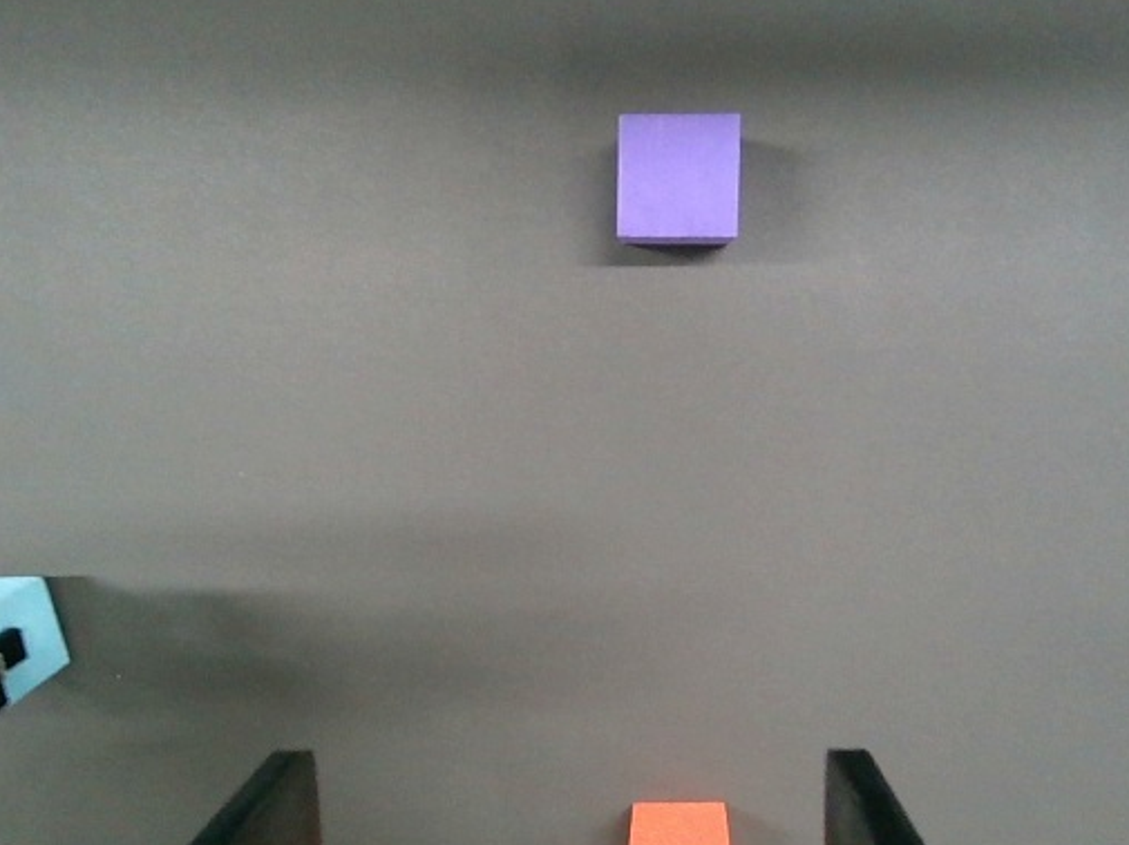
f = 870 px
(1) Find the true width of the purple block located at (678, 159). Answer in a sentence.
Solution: It's about 0.060 m across.
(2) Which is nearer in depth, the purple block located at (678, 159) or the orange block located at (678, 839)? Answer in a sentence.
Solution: It looks like the purple block is nearer.
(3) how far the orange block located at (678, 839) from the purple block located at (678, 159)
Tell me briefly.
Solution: roughly 0.391 m
